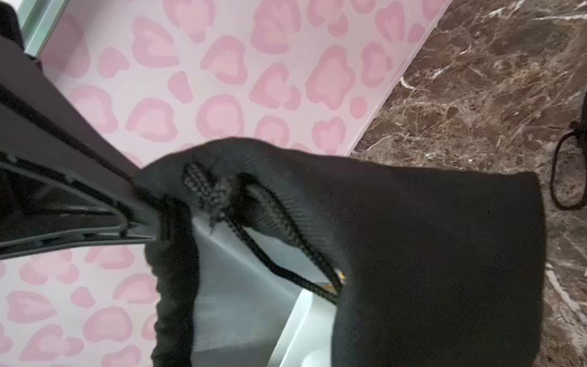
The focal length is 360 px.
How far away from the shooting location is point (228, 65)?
0.550 metres

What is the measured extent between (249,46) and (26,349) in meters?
0.543

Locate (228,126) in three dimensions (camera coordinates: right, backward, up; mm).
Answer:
(-96, -575, 76)

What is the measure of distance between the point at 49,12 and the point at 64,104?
0.374 metres

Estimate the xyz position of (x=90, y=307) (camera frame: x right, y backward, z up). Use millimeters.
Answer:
(-319, -576, -185)

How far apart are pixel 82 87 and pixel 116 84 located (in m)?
0.039

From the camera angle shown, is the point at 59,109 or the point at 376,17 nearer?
the point at 59,109

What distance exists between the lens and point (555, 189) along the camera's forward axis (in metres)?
0.310

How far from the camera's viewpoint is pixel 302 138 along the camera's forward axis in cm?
62.4

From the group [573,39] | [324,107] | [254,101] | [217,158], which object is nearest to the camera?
[217,158]

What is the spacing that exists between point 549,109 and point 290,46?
14.01 inches

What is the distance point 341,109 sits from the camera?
633mm

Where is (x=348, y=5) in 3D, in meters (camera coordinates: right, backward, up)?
(0.086, -0.587, 0.246)

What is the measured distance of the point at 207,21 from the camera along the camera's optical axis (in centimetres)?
52.4

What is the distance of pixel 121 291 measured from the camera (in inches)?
23.08

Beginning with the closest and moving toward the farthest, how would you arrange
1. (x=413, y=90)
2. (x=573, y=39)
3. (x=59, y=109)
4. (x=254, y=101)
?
(x=59, y=109) → (x=573, y=39) → (x=413, y=90) → (x=254, y=101)

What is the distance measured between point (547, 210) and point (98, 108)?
529 mm

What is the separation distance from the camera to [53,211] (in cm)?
14.4

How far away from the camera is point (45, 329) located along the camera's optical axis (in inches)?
22.06

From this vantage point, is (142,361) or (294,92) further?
(142,361)

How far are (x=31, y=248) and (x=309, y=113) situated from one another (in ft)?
1.670

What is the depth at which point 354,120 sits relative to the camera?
649mm

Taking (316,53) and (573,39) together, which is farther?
(316,53)
